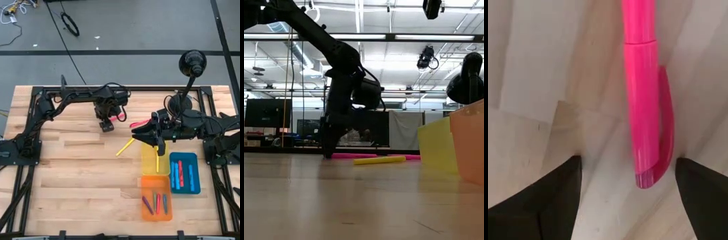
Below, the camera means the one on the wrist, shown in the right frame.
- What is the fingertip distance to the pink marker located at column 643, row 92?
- Roughly 4.7 centimeters
